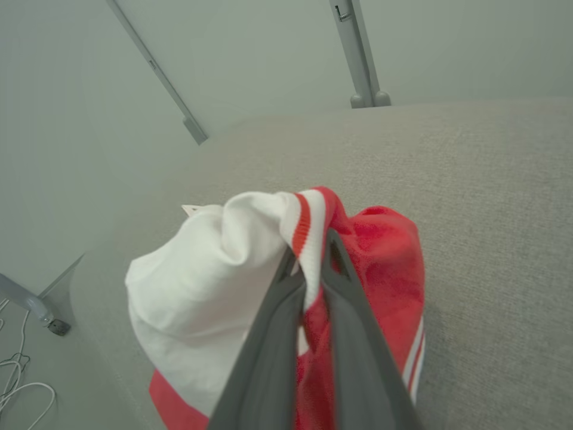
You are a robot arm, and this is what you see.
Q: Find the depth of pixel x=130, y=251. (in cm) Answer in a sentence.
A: The camera's distance to pixel x=130, y=251 comes out to 43.7 cm.
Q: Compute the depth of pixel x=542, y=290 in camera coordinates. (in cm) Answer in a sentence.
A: In camera coordinates, pixel x=542, y=290 has a depth of 15.8 cm.
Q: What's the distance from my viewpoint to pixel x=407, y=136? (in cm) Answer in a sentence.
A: Looking through the camera, pixel x=407, y=136 is about 31.8 cm away.
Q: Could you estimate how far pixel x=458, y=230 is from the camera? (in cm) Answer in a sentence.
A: The camera sees pixel x=458, y=230 at a depth of 20.8 cm.
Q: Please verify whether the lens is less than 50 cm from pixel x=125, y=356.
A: yep
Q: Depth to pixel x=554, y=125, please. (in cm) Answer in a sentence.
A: By my estimate, pixel x=554, y=125 is 24.2 cm from the camera.
